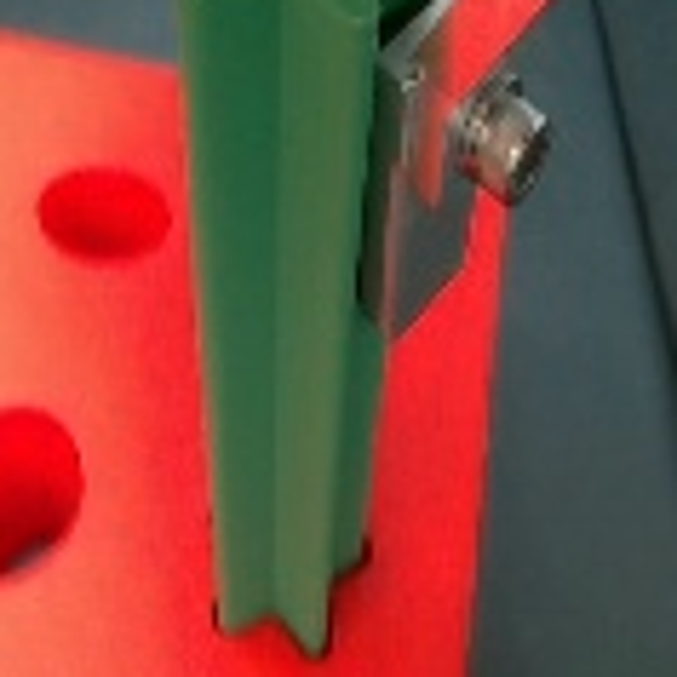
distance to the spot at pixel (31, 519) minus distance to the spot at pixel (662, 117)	-9.3 cm.
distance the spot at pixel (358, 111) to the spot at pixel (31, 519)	15.5 cm.
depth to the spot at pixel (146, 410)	21.5 cm.
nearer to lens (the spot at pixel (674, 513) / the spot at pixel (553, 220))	The spot at pixel (674, 513).
